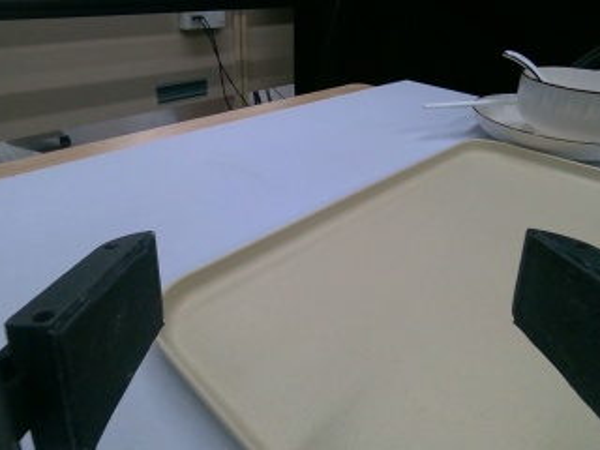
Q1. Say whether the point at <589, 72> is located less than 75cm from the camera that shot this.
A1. yes

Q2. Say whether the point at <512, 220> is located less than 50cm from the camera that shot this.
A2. yes

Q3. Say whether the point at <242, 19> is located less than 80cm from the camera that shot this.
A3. no

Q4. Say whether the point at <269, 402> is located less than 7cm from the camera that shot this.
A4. no

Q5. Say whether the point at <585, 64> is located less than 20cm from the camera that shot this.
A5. no

